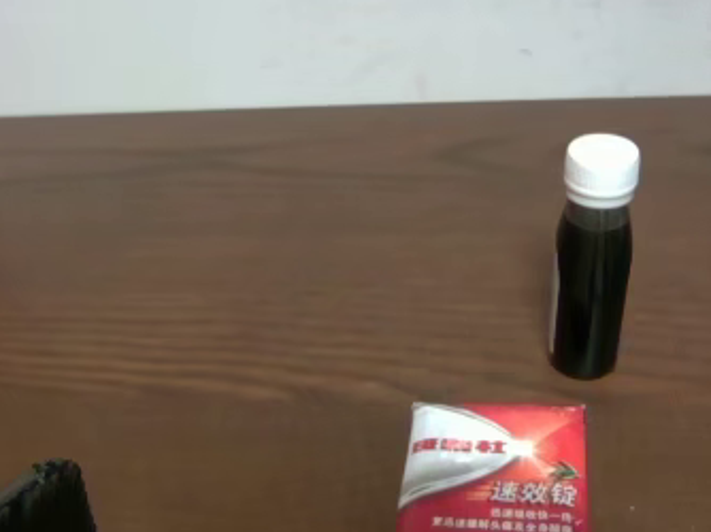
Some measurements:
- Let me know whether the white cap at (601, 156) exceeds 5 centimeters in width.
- no
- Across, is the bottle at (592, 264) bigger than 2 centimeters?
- yes
